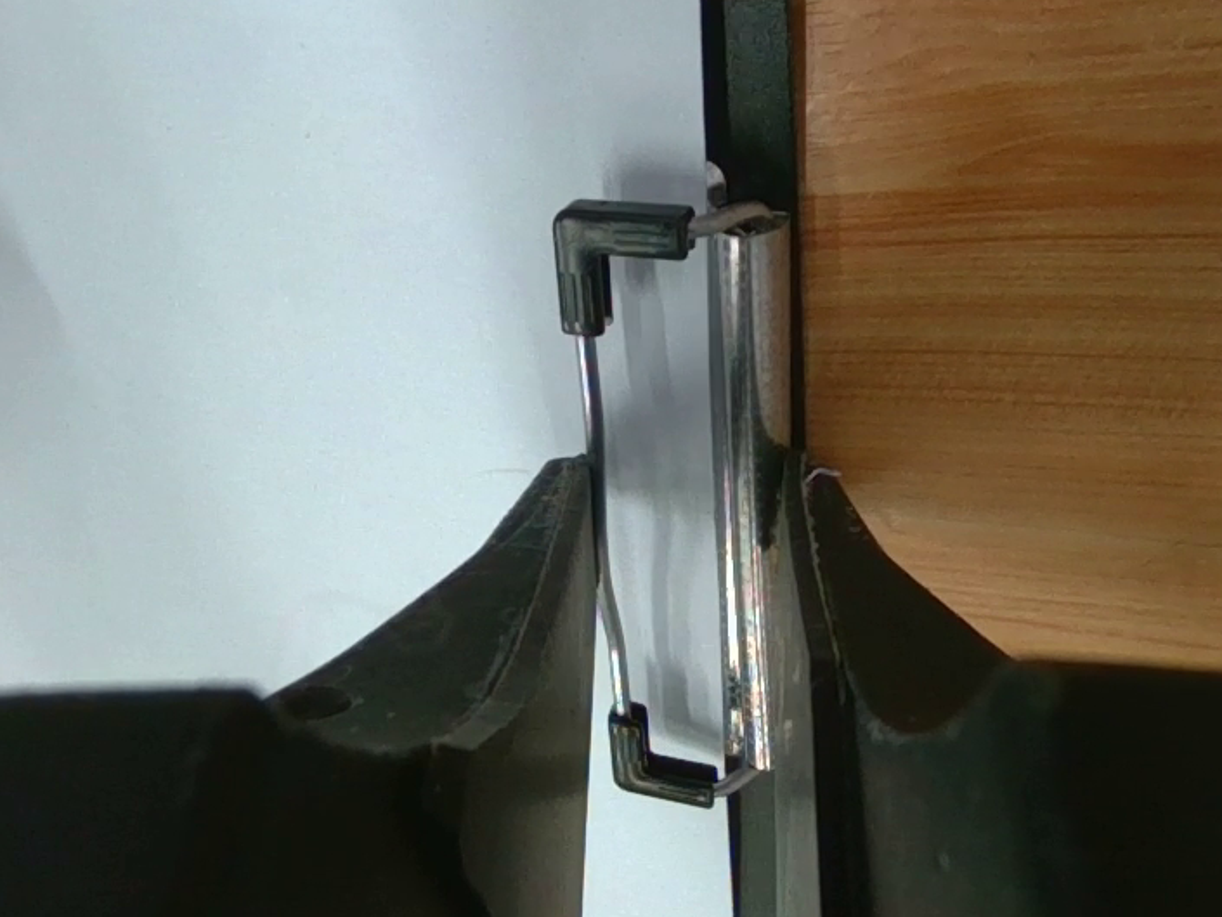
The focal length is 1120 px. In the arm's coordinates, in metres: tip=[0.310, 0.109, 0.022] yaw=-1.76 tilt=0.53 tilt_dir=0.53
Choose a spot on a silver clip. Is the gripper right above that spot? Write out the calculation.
Silver clip: at (744, 392)
Where the gripper would land: (684, 475)
Error right in the picture ~ 0.010 m
Error up in the picture ~ 0.017 m
Picture right, in the arm's axes = (cos(yaw), sin(yaw)) = (cos(-1.76), sin(-1.76)) = (-0.188, -0.982)
Picture up, in the arm's axes = (-sin(yaw), cos(yaw)) = (0.982, -0.188)
Move = error right * picture right + error up * picture up = 0.010 * (-0.188, -0.982) + 0.017 * (0.982, -0.188) = (0.015, -0.013) m
Target = tip + move = (0.310, 0.109) + (0.015, -0.013) = (0.325, 0.096) m
Length of the move = sqrt(0.015**2 + (-0.013)**2) = 0.01985 m
Lined up (within 0.02 m)? 0.01985 < 0.02, so yes
